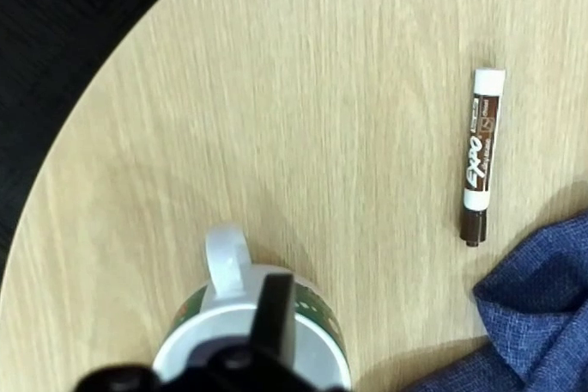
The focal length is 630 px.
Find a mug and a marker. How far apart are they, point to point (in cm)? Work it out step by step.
Mug: at (211, 323), depth ≈ 35.6 cm
Marker: at (489, 78), depth ≈ 39.0 cm
Gap across the image ≈ 22.0 cm
Depth gap = 39.0 - 35.6 = 3.4 cm
Straight-line distance = sqrt(gap across the image^2 + depth gap^2) = sqrt(22.0^2 + 3.4^2) = 22.3 cm
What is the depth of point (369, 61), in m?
0.396
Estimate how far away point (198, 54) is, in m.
0.389
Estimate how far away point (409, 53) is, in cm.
39.6
